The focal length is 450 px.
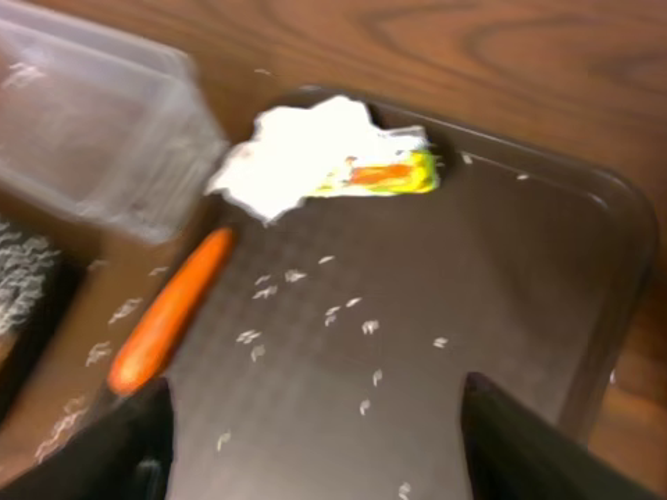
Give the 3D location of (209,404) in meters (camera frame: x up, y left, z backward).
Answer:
(-0.110, 0.089, -0.317)

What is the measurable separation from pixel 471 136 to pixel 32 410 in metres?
0.402

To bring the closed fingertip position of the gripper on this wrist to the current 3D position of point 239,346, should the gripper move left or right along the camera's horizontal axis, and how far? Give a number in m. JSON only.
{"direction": "left", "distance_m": 0.065}

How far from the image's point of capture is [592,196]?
309 millimetres

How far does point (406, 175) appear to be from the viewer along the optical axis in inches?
11.89

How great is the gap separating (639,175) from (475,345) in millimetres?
162

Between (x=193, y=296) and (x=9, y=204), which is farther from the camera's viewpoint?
(x=9, y=204)

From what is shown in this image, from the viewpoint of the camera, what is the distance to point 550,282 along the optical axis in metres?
0.298

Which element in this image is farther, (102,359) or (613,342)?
(102,359)

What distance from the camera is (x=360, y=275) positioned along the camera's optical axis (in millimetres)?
325

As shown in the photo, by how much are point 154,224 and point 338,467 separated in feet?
0.710

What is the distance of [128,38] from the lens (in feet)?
1.043

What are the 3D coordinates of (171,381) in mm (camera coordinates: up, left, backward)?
(-97, 120, -329)

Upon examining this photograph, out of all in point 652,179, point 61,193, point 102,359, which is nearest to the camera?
point 652,179

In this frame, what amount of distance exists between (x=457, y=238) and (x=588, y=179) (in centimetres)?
9.6

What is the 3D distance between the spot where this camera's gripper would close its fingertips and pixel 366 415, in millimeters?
214

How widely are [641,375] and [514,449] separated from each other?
0.256m

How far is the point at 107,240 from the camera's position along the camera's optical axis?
0.383 metres

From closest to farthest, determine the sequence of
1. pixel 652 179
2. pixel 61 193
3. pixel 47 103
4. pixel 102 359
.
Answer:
pixel 652 179 → pixel 102 359 → pixel 61 193 → pixel 47 103

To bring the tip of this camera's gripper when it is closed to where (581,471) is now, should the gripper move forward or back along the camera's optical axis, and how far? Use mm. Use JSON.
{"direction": "back", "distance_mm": 33}

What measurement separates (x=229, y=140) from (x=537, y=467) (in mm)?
366

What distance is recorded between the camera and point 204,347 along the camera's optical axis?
0.331 meters

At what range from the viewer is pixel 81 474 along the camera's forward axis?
0.062 meters

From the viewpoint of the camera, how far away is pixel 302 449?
29.6cm

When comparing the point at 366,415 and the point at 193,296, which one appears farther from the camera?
the point at 193,296

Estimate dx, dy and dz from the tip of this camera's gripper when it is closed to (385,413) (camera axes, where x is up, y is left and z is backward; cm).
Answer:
(-7.1, -3.7, -19.8)

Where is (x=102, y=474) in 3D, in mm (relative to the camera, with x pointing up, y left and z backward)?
(-35, 36, -68)
